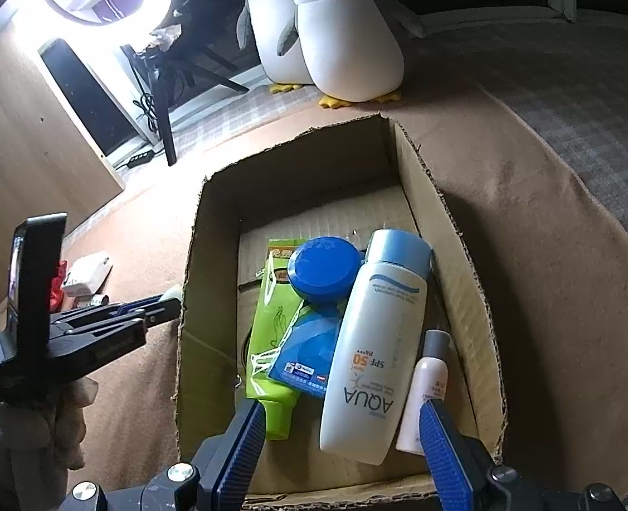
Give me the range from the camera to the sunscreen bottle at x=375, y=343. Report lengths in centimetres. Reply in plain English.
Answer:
The sunscreen bottle at x=375, y=343 is at a depth of 17.8 cm.
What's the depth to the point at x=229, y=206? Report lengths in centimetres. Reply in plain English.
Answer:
The point at x=229, y=206 is at a depth of 30.8 cm.
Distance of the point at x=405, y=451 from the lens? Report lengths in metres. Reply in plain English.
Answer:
In this image, the depth of the point at x=405, y=451 is roughly 0.154 m.
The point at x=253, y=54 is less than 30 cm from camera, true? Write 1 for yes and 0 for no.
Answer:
0
